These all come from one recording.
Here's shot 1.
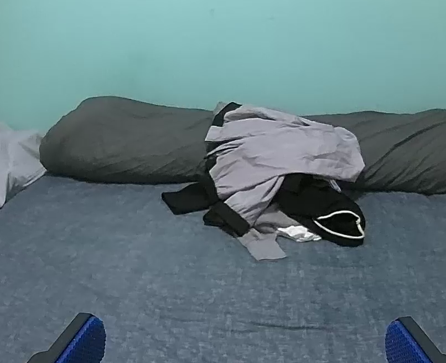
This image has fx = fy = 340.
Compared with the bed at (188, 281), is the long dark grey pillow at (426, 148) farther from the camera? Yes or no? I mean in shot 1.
yes
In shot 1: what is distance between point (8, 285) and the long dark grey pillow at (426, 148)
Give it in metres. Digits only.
1.301
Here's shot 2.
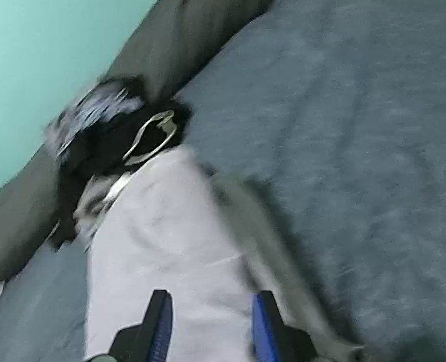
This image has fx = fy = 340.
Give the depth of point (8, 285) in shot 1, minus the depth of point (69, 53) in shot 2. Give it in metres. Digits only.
-0.405
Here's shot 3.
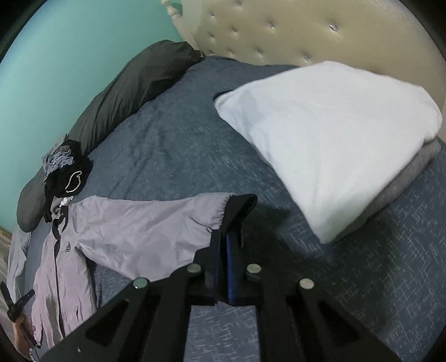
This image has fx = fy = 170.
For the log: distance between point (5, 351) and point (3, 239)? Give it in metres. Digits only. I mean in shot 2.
0.480
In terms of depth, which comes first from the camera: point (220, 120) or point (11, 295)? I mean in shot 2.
point (220, 120)
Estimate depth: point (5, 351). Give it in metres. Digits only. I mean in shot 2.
0.666
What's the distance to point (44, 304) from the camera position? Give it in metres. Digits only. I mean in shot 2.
0.644
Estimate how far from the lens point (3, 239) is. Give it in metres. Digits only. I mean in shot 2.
1.022
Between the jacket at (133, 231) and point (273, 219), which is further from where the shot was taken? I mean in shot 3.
jacket at (133, 231)
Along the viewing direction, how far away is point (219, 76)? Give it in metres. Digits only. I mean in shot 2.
0.737
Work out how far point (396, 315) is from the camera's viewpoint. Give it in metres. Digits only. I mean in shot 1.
0.580
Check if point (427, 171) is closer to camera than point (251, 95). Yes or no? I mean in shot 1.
yes
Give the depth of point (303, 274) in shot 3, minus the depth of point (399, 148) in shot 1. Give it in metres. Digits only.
-0.898
